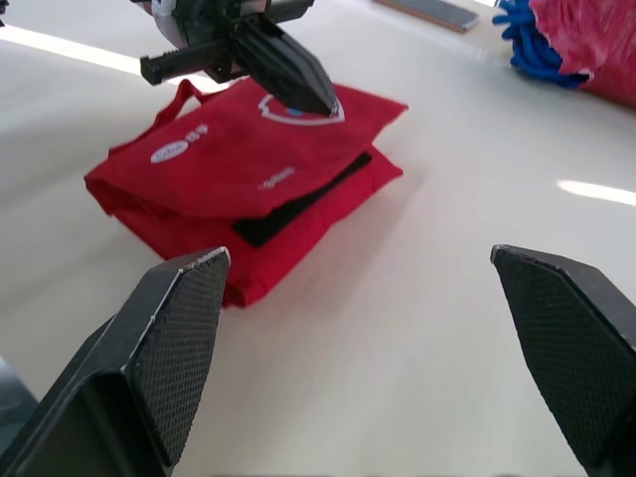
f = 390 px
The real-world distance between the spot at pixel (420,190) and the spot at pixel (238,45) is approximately 0.178 m.
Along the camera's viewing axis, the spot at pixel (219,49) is 0.227 m out.
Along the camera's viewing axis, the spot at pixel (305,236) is 0.249 m out.
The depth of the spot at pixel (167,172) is 0.248 m.
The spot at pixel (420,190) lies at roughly 0.319 m from the camera.
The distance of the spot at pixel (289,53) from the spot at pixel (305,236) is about 0.107 m.
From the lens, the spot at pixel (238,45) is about 0.219 m away.
